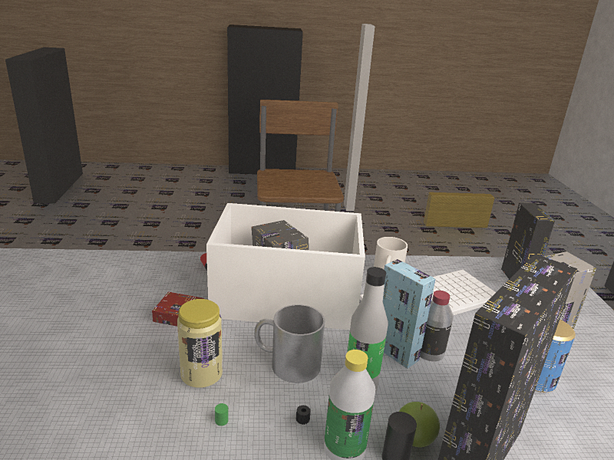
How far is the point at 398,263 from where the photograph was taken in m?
0.91

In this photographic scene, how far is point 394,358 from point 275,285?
10.40 inches

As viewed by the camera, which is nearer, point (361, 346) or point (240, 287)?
point (361, 346)

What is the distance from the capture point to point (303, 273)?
966 millimetres

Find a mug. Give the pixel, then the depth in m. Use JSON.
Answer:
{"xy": [295, 349], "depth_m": 0.843}

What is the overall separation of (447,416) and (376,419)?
11.9 cm

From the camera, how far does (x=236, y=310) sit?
101.5 centimetres

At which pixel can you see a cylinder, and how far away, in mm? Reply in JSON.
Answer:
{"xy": [221, 414], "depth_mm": 772}

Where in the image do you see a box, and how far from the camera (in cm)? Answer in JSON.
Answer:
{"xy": [506, 361], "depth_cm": 55.6}

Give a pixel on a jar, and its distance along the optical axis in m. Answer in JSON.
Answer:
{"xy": [199, 343], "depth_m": 0.803}

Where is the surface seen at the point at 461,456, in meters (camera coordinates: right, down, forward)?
(0.196, 0.288, 0.639)

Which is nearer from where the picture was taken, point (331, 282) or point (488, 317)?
point (488, 317)

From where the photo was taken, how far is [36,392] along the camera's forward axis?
0.82 m

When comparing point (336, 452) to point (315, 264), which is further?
point (315, 264)

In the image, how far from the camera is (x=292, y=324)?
92.3 cm

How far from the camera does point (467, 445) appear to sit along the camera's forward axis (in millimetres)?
627

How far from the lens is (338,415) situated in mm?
697

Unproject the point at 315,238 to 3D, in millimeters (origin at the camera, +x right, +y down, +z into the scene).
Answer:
(20, 20, 1146)

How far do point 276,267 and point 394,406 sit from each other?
0.33m

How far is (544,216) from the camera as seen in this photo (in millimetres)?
1131

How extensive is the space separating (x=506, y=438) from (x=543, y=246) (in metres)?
0.57
